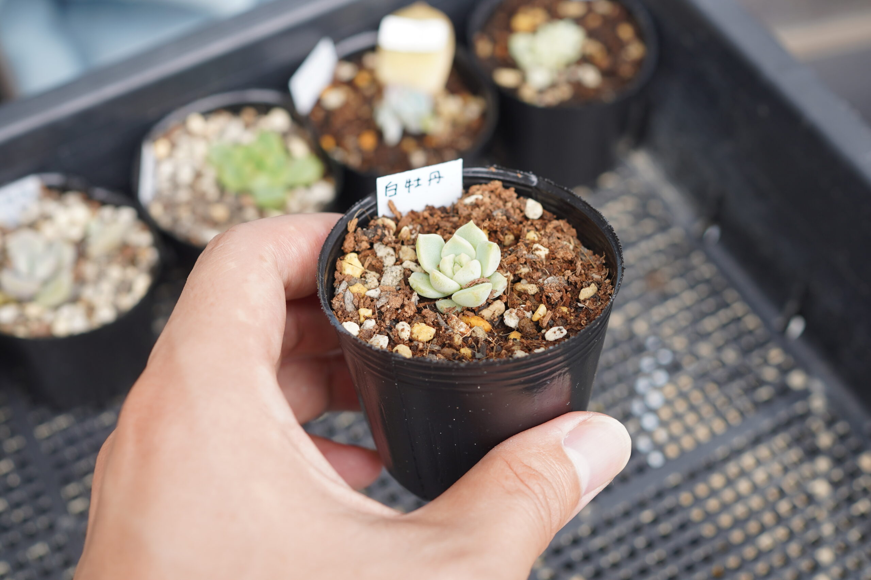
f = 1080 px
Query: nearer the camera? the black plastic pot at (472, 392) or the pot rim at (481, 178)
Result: the black plastic pot
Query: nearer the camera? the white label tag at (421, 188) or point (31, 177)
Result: the white label tag at (421, 188)
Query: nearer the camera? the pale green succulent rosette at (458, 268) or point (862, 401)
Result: the pale green succulent rosette at (458, 268)
